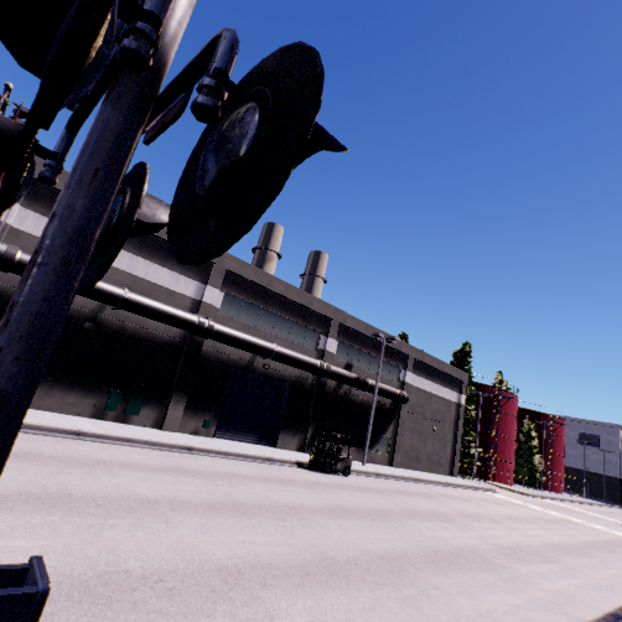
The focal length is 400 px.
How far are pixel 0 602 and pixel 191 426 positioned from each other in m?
23.2

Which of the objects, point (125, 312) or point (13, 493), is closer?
point (13, 493)

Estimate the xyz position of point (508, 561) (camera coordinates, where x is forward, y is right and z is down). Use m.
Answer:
(13.92, 6.37, 8.09)

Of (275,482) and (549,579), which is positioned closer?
(549,579)

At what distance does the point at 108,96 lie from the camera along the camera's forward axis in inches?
58.3

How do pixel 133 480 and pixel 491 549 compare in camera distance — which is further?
pixel 491 549

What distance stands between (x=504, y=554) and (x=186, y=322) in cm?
1688

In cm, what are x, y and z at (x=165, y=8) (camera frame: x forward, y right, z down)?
(104, -41, -86)

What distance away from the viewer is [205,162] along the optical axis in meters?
1.18

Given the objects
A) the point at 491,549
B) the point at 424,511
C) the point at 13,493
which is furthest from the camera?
the point at 424,511

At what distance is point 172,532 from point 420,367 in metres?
34.3

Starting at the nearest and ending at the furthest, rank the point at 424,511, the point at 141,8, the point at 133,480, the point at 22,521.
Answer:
the point at 141,8, the point at 22,521, the point at 133,480, the point at 424,511

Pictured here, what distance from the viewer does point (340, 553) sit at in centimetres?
1017

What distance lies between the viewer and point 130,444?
54.4 ft

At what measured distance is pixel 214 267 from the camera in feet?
78.5

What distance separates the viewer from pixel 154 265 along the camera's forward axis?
847 inches

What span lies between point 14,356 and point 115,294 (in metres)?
19.5

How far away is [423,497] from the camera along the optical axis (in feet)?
78.8

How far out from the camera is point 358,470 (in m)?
27.1

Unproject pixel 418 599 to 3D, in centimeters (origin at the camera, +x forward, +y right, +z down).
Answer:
(865, 214, 582)

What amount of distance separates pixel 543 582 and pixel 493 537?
5.34 m

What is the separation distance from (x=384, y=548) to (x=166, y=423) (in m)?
14.2

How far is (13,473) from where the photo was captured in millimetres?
9428
